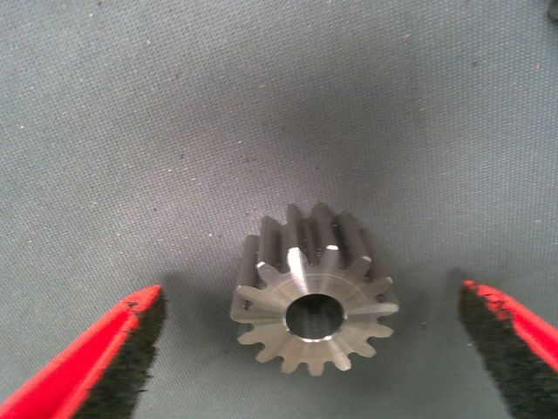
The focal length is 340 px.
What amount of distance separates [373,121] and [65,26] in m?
0.08

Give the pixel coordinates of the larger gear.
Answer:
(316,292)

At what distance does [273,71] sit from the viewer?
0.08 metres

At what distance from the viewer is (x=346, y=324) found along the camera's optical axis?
0.278 ft

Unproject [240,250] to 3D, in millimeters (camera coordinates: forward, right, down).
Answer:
(102, -13, 14)

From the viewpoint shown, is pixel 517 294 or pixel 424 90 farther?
pixel 517 294

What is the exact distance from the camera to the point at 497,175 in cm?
9.4

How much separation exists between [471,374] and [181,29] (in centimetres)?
14.8

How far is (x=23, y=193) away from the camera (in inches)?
3.62

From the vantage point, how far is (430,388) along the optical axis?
0.13 m

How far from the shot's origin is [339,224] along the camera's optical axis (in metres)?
0.09

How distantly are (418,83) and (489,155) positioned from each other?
0.03 metres

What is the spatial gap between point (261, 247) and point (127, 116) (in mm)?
47

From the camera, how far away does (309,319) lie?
0.09m

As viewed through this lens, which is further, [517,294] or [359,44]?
[517,294]

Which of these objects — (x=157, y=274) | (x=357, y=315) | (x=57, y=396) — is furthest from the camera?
(x=157, y=274)

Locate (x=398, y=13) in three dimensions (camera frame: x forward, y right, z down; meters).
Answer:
(0.077, 0.027, -0.045)

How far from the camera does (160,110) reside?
84 mm
